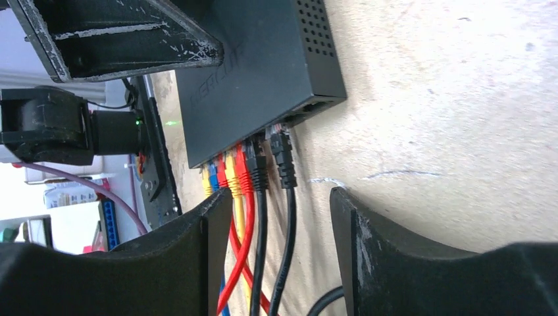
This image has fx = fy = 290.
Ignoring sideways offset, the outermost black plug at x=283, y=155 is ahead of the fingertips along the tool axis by 0.031 metres.
